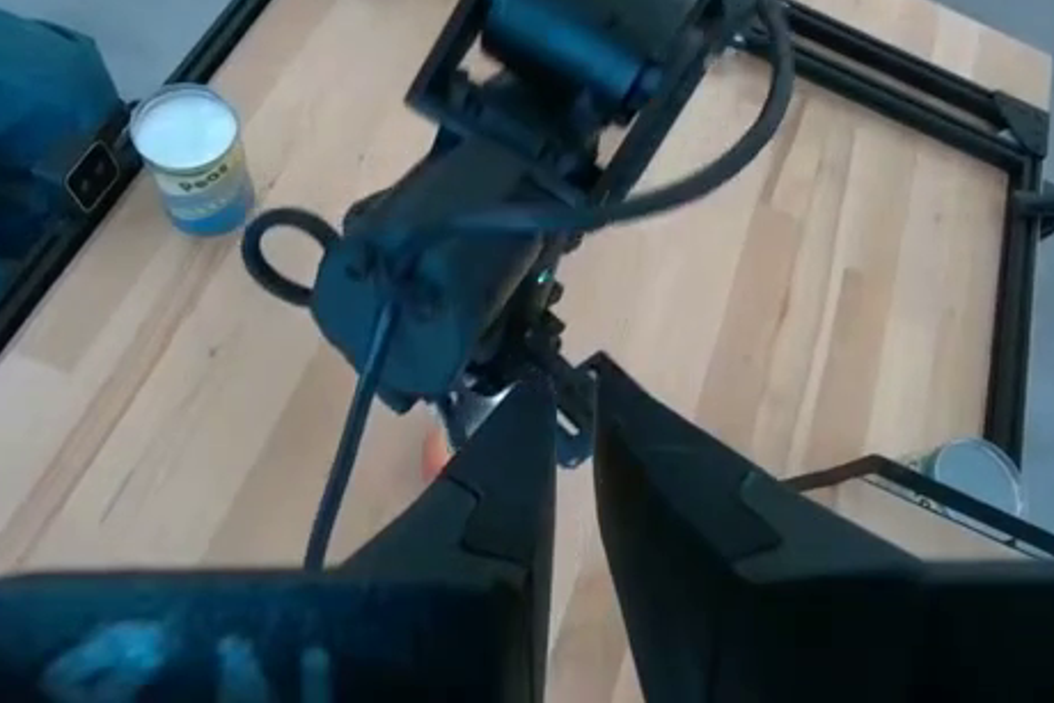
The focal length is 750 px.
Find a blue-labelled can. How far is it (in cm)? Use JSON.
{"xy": [184, 122], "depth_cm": 50.1}
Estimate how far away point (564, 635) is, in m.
0.50
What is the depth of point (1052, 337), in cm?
167.8
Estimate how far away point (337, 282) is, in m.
0.25
